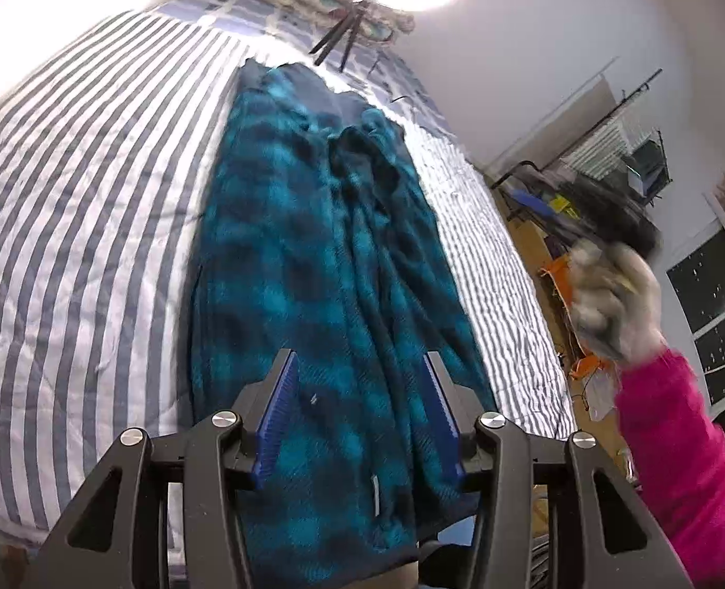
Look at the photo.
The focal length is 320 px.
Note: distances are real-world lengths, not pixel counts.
The point at (x=263, y=536) and the point at (x=523, y=399) are 42 cm apart.
Checking the point at (x=237, y=258) against the point at (x=523, y=399), the farther from the camera turns out to be the point at (x=523, y=399).
The estimated depth of the point at (x=235, y=120) from the camera is 30 cm.
